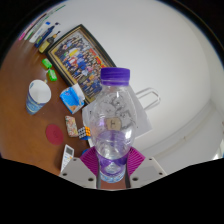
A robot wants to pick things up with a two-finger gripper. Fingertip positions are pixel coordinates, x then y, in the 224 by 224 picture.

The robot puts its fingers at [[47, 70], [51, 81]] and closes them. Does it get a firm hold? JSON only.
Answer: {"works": true}

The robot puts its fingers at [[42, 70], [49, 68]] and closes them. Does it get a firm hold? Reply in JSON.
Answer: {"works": false, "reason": "misses"}

